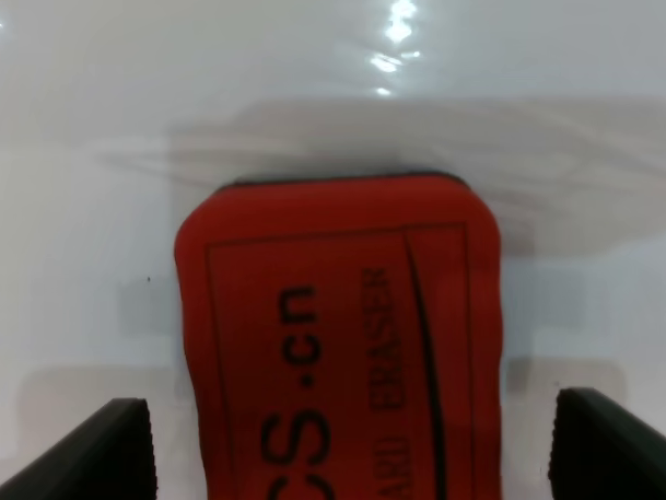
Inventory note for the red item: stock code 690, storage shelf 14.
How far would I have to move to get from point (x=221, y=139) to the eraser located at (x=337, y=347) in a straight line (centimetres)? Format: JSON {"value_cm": 4.8}
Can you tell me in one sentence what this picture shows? A red board eraser with dark printed lettering sits on a shiny, pale surface, with two dark gripper tips at the lower corners of the view.
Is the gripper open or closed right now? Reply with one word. Open
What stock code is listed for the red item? The red item's stock code is 690.
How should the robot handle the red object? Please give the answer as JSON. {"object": "red board eraser", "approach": "place one finger on each side", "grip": "gentle but firm", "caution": "avoid squeezing hard enough to deform it"}
